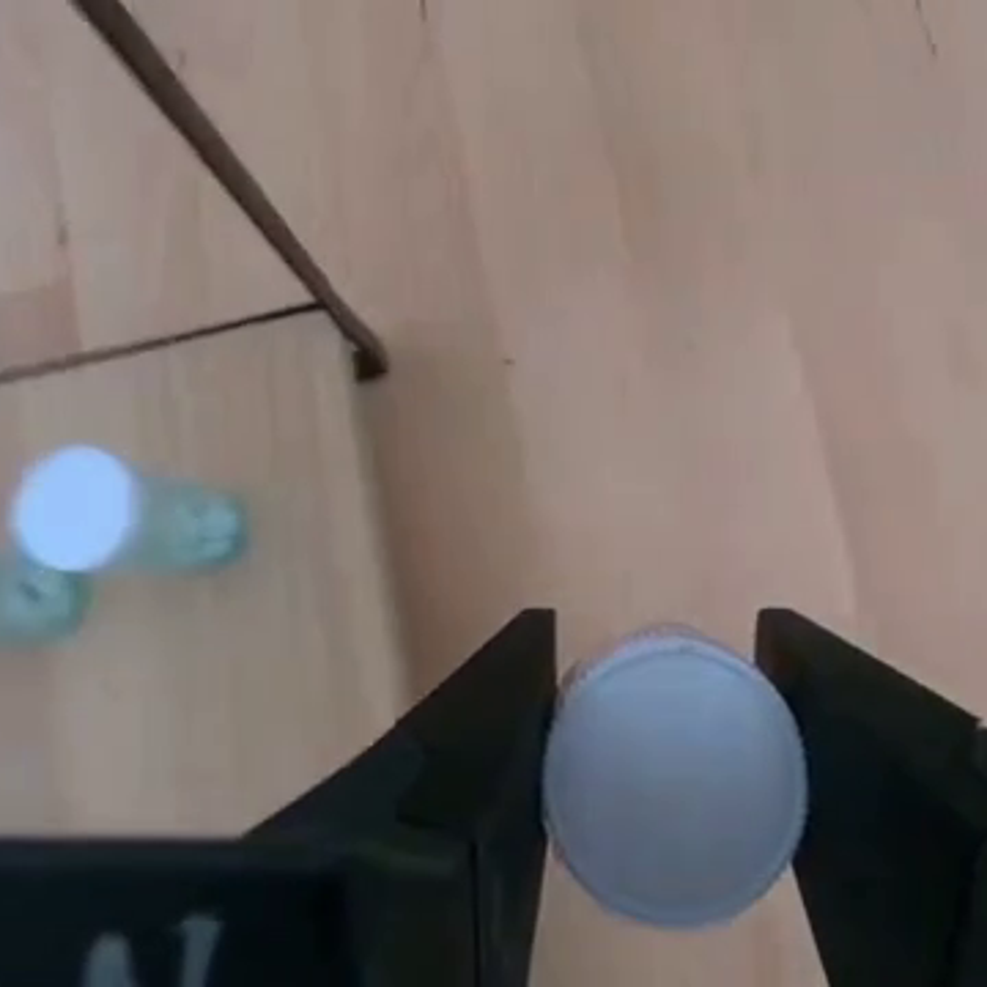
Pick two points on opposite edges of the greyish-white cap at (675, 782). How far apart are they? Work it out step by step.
Actual span ≈ 2.8 cm
Endpoints: (675, 626), (675, 928)
Apparent span = 928 - 626 = 302 px
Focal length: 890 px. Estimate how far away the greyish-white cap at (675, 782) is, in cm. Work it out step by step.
Distance = focal length · actual span / apparent span = 890 · 2.8 / 302 = 8.3 cm
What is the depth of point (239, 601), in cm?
24.4
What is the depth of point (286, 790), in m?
0.237
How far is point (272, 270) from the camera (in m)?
0.302
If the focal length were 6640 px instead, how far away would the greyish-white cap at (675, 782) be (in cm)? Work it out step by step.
Distance = focal length · actual span / apparent span = 6640 · 2.8 / 302 = 61.6 cm
